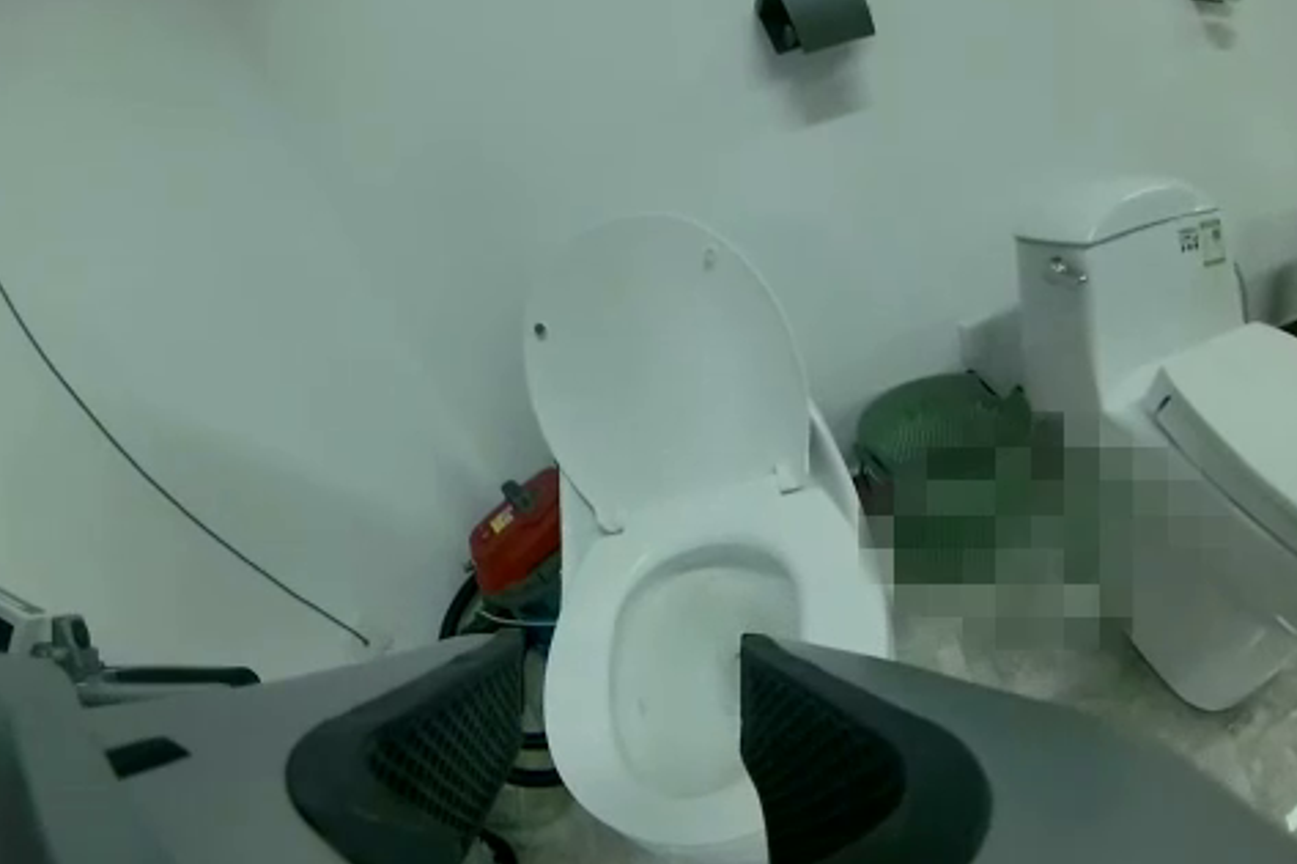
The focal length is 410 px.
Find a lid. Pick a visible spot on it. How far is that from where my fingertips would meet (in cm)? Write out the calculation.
Where the fingertips would meet: at (592, 629), depth ~ 10.7 cm
Lid: at (659, 355), depth ~ 54.8 cm
Ahead = object depth - fingertip depth = 54.8 - 10.7 = 44.1 cm
Right of the fingertips ~ 6.2 cm
Down from the fingertips ~ -16.0 cm
Total distance = sqrt(ahead**2 + right**2 + down**2) = sqrt(44.1**2 + 6.2**2 + (-16.0)**2) = 47.3 cm
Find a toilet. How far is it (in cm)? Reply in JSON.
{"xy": [708, 506], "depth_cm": 55.8}
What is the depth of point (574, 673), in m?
0.438
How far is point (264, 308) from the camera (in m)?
0.680
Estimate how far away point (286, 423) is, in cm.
68.5
